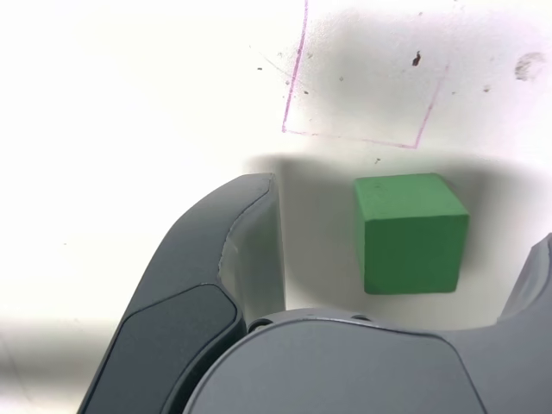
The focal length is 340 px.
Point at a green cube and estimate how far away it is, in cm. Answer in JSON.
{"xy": [410, 220], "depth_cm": 13.1}
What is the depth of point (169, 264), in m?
0.083
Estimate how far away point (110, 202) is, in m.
0.189
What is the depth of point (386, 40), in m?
0.137
